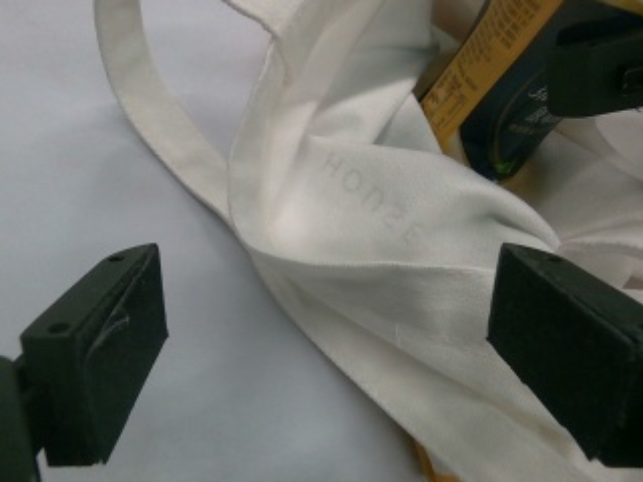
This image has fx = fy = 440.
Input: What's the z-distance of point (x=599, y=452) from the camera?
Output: roughly 0.070 m
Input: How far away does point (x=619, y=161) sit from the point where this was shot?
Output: roughly 0.200 m
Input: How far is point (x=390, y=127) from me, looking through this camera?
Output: roughly 0.204 m
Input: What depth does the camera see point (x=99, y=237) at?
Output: roughly 0.168 m
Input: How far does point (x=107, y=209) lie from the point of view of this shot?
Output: roughly 0.174 m
